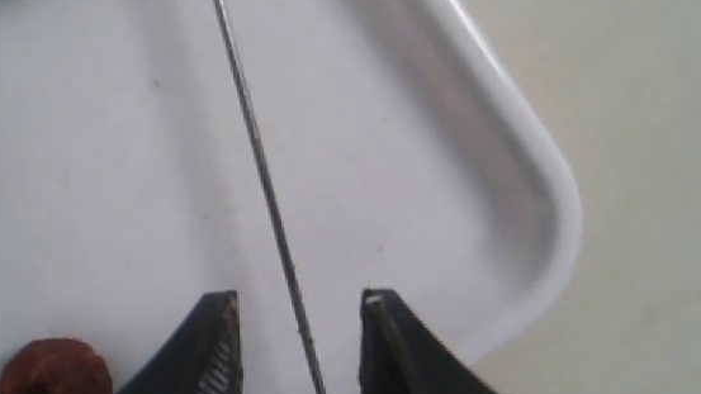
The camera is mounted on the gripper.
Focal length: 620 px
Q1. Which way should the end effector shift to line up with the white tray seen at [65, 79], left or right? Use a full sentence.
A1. From the hand's current position, the white tray is to the left.

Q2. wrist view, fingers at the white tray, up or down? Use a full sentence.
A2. To face the white tray head-on, the arm should shift in its camera frame up.

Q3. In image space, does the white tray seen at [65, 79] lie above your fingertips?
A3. Yes.

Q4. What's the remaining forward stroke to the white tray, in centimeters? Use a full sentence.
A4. The axial distance from the jaws to the white tray is 3.8 cm.

